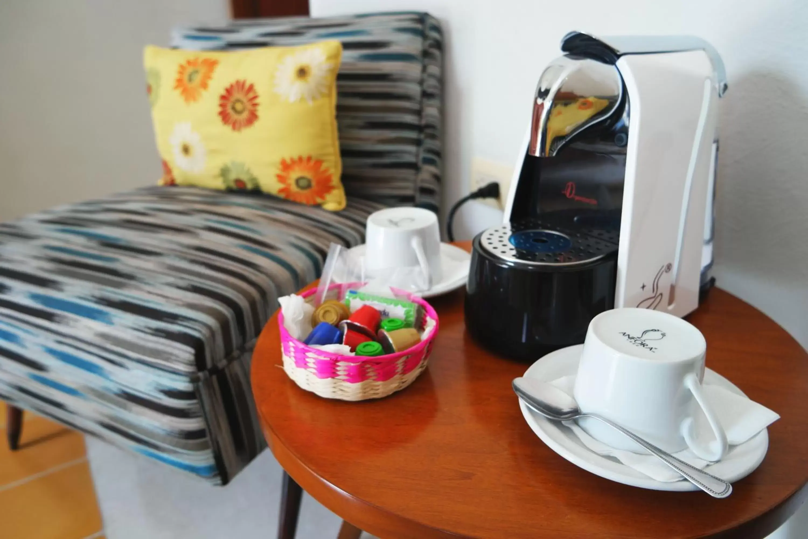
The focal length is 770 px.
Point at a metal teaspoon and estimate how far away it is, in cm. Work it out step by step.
Position in the image: (570, 411)
Opposite edges: (512, 382), (730, 492)
Apparent size = √((730 − 512)² + (492 − 382)²) = 244 px
Actual size ≈ 15.6 cm
Distance from the camera = focal length × actual size / apparent size = 770 × 15.6 / 244 = 49.2 cm
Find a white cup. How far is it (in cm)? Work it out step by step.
Position in the image: (647, 381)
Opposite edges: (595, 317), (710, 460)
Apparent size = √((710 − 595)² + (460 − 317)²) = 184 px
Actual size ≈ 11.0 cm
Distance from the camera = focal length × actual size / apparent size = 770 × 11.0 / 184 = 46.0 cm
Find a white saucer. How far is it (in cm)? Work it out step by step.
Position in the image: (611, 465)
Opposite edges: (519, 402), (754, 468)
Apparent size = √((754 − 519)² + (468 − 402)²) = 244 px
Actual size ≈ 15.0 cm
Distance from the camera = focal length × actual size / apparent size = 770 × 15.0 / 244 = 47.3 cm
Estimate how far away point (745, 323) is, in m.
0.649
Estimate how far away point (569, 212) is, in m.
0.677
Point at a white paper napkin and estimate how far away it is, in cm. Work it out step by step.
Position in the image: (728, 415)
Opposite edges: (581, 441), (778, 418)
Apparent size = √((778 − 581)² + (441 − 418)²) = 198 px
Actual size ≈ 12.3 cm
Distance from the camera = focal length × actual size / apparent size = 770 × 12.3 / 198 = 47.8 cm
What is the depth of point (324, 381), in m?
0.536
